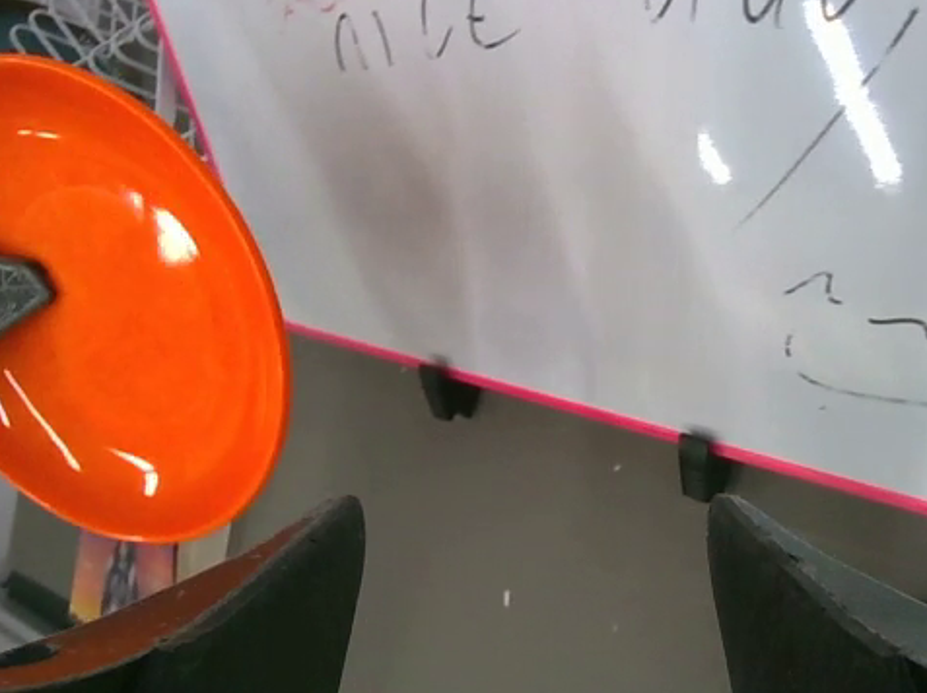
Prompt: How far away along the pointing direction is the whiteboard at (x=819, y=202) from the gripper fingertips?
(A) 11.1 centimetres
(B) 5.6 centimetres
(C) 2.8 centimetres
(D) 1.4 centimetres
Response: A

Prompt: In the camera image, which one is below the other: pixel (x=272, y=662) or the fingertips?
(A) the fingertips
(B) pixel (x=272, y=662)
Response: B

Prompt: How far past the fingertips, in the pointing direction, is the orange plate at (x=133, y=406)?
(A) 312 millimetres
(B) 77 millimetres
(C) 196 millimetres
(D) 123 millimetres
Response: B

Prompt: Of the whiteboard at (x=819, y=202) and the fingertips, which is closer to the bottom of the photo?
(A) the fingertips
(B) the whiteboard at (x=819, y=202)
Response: A

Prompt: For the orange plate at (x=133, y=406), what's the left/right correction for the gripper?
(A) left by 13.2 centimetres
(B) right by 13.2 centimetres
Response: A

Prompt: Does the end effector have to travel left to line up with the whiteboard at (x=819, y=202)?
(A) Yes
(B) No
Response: B

